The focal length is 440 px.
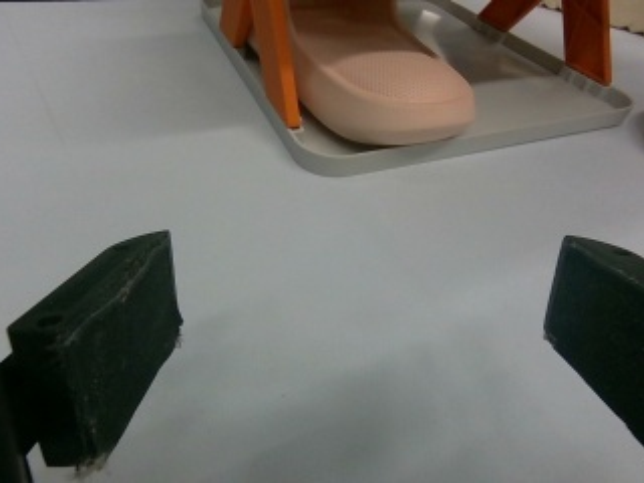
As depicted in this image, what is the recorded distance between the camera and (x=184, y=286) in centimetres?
16.6

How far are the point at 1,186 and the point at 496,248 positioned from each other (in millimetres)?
225

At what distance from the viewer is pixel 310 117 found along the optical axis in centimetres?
25.5

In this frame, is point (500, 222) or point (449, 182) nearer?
point (500, 222)

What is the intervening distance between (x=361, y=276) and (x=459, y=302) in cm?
4.0

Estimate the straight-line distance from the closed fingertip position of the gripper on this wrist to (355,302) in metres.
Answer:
0.056

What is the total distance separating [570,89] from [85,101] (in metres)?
0.332

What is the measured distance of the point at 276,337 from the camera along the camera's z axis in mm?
154

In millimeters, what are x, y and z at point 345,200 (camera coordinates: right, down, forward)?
(11, -20, 211)

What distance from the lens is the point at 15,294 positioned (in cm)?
15.6

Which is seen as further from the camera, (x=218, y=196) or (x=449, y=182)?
(x=449, y=182)

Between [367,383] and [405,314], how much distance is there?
0.033 metres

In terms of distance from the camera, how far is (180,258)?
17.6 centimetres

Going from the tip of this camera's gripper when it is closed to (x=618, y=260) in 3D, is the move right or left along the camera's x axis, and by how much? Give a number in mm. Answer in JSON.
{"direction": "right", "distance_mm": 45}

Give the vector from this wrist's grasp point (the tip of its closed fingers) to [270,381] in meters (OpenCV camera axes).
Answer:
(-0.026, 0.038, 0.028)

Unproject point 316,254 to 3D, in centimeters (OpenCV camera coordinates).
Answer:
(-0.2, 0.6, 18.3)

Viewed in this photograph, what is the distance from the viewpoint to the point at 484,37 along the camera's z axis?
384 mm

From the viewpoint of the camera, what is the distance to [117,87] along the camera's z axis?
268mm

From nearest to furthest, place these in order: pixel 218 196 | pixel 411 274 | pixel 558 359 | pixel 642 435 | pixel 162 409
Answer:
pixel 642 435 → pixel 162 409 → pixel 558 359 → pixel 411 274 → pixel 218 196

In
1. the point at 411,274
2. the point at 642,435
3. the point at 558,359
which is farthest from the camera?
the point at 411,274

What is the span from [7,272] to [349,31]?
0.219 meters

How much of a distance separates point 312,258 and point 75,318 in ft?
0.402

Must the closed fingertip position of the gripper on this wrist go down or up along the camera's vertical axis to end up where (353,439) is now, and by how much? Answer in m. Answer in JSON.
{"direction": "down", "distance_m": 0.052}

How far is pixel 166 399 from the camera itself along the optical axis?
0.441ft

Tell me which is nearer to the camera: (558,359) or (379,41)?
(558,359)

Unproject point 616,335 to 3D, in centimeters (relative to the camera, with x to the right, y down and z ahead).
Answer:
(5.2, 1.7, 7.7)

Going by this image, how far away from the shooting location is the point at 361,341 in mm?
156
